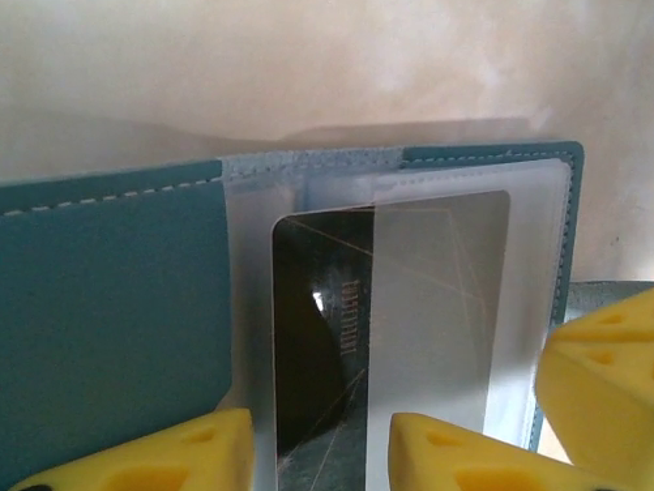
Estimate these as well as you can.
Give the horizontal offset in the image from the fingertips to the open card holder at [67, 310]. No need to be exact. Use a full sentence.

Taken left-right from the claw, the open card holder at [67, 310] is located 3 centimetres to the left.

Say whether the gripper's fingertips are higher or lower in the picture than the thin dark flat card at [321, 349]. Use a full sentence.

The gripper's fingertips are lower in the picture.

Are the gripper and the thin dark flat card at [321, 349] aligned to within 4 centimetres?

Yes.

